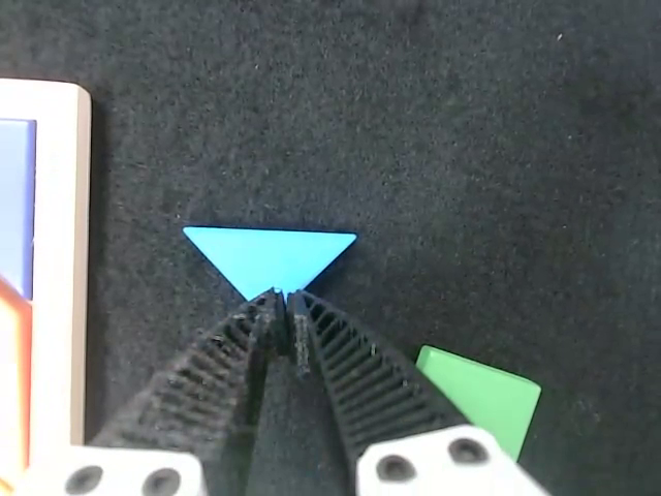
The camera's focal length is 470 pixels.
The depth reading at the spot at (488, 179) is 14.5 cm.
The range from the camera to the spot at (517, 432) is 13.8 cm.
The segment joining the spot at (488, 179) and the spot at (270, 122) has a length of 6.9 cm.
